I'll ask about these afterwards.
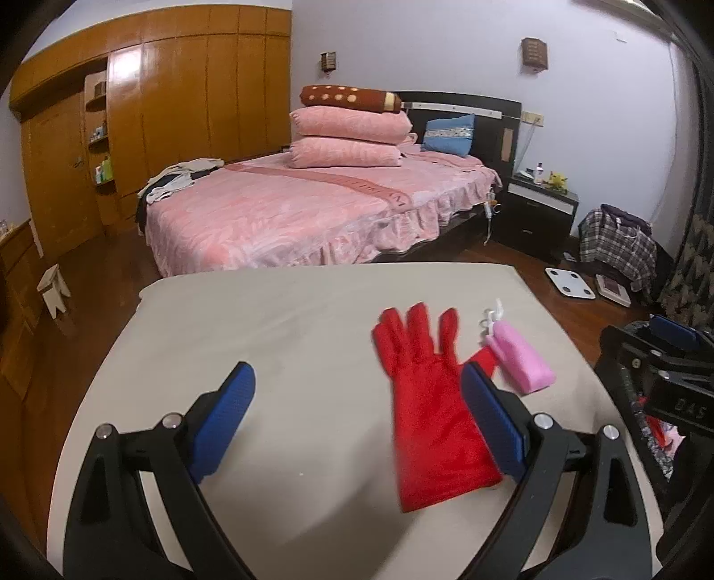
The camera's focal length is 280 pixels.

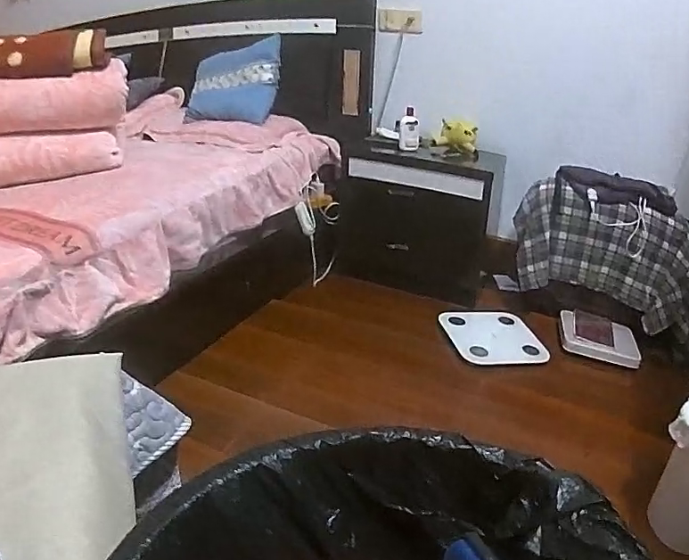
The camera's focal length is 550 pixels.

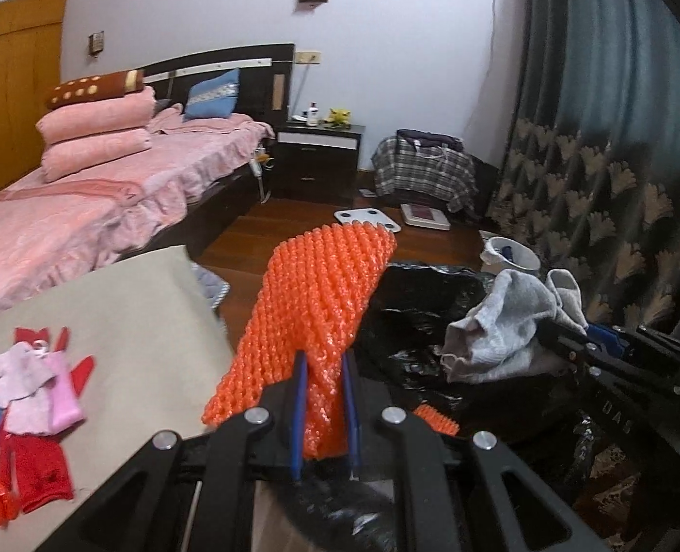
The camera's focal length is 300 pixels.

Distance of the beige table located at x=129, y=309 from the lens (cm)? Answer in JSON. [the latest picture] {"answer_cm": 28.1}
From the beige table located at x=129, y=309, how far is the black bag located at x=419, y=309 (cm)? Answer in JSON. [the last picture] {"answer_cm": 36.5}
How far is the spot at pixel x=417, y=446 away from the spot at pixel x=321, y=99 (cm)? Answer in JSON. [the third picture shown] {"answer_cm": 210.2}
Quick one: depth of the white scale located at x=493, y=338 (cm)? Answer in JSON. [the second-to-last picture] {"answer_cm": 163.9}
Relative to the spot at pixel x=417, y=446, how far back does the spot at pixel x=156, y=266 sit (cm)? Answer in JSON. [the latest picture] {"answer_cm": 29.3}
